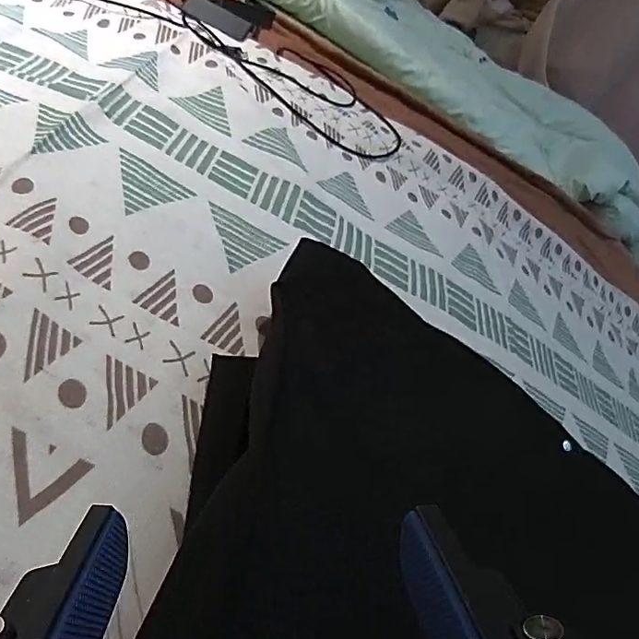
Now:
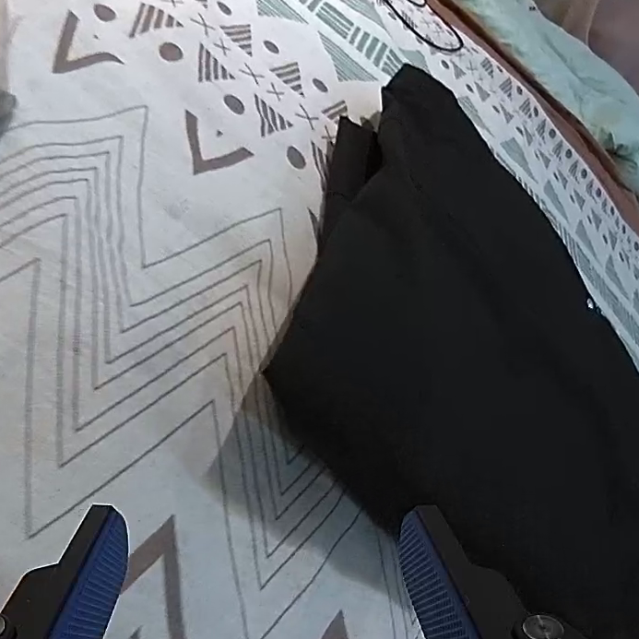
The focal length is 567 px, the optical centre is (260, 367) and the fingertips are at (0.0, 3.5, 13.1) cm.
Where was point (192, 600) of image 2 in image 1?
out of view
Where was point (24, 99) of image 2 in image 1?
out of view
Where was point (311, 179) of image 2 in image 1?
[174, 461]
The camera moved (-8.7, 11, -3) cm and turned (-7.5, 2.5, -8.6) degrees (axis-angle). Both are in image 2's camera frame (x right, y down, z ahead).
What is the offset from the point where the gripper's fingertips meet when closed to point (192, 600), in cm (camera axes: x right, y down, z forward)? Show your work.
Match in image 1: out of view, so can't triangulate
Depth by eye ≈ 17.0 cm
Right of the camera ≈ -2.2 cm
Down from the camera ≈ 7.5 cm
Offset = (right, down, depth) - fingertips = (-2.2, 7.5, 17.0) - (0.0, 3.5, 13.1) = (-2.2, 4.0, 3.9) cm
Between the fingers? no
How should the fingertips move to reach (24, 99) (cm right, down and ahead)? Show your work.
Match in image 1: out of view, so can't triangulate
Depth by eye ≈ 20.4 cm
Right of the camera ≈ -9.9 cm
Down from the camera ≈ -11.3 cm
Offset = (right, down, depth) - fingertips = (-9.9, -11.3, 20.4) - (0.0, 3.5, 13.1) = (-9.9, -14.8, 7.3) cm
Between the fingers? no
